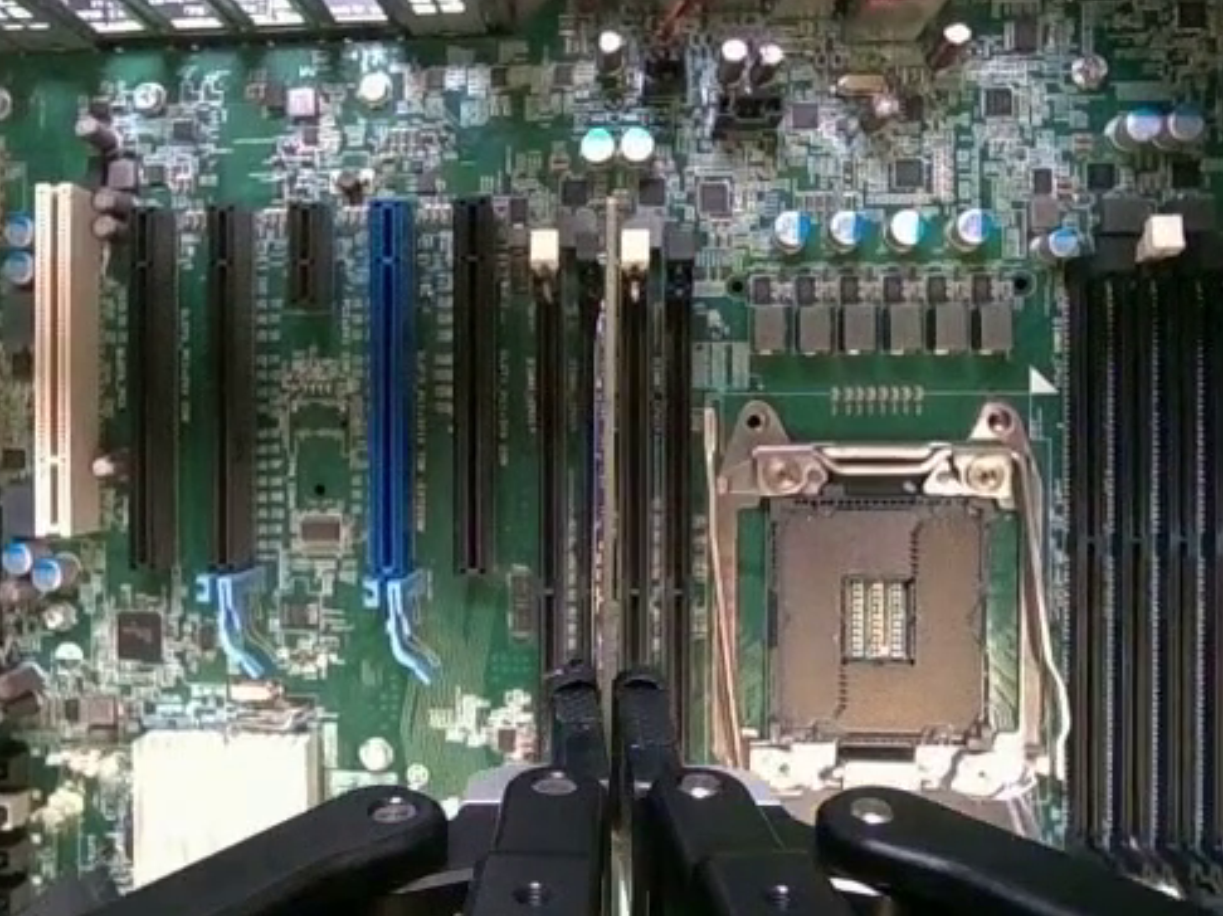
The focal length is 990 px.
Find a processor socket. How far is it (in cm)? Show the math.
Pixel: (884, 610)
Opposite edges: (720, 601), (1045, 601)
Apparent size = 1045 - 720 = 325 px
Real size ≈ 7.6 cm
Distance = focal length × real size / apparent size = 990 × 7.6 / 325 = 23.2 cm
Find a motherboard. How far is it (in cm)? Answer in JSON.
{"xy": [353, 142], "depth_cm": 24.8}
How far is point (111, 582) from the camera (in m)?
0.253
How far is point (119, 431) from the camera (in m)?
0.252
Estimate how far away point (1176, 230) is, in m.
0.212
